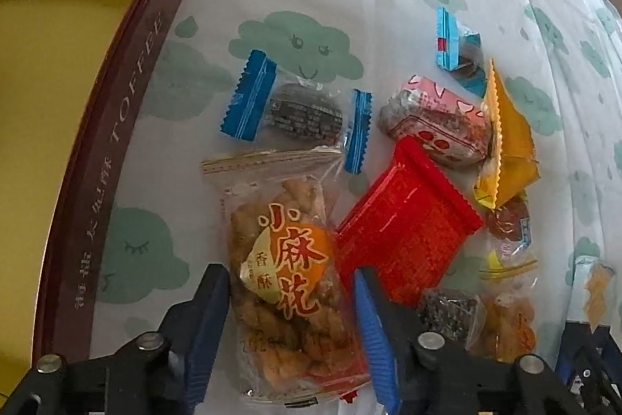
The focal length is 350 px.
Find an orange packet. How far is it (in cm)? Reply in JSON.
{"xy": [509, 145], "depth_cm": 13.9}
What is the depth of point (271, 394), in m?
0.108
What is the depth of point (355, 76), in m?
0.174
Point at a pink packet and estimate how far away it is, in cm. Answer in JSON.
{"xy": [437, 116], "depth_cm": 14.4}
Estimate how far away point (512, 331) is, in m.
0.144
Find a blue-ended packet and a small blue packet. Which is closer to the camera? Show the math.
Blue-ended packet: at (300, 111), depth ≈ 14.4 cm
Small blue packet: at (457, 42), depth ≈ 16.6 cm
Comparison: 14.4 < 16.6
Closer to the camera: blue-ended packet
